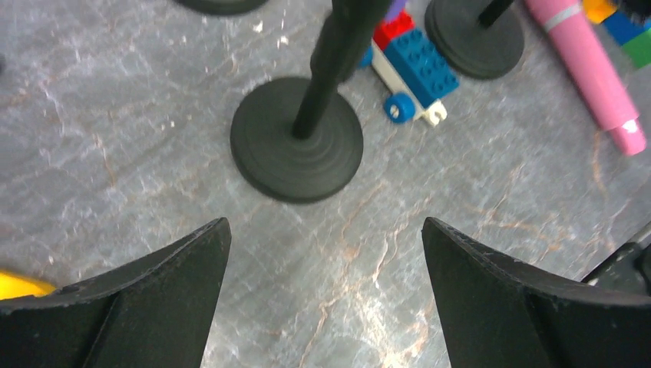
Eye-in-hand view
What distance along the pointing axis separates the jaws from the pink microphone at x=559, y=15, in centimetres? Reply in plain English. Depth-wise, along the approach, the pink microphone at x=559, y=15 lies in front of the fingers by 29.4 centimetres.
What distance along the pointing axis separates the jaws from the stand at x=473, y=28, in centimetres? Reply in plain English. Depth-wise, along the approach, the stand at x=473, y=28 lies in front of the fingers by 26.2 centimetres.
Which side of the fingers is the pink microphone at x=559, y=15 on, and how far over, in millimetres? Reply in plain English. Relative to the jaws, the side-to-side position of the pink microphone at x=559, y=15 is 257 millimetres right.
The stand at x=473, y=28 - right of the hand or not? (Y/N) Y
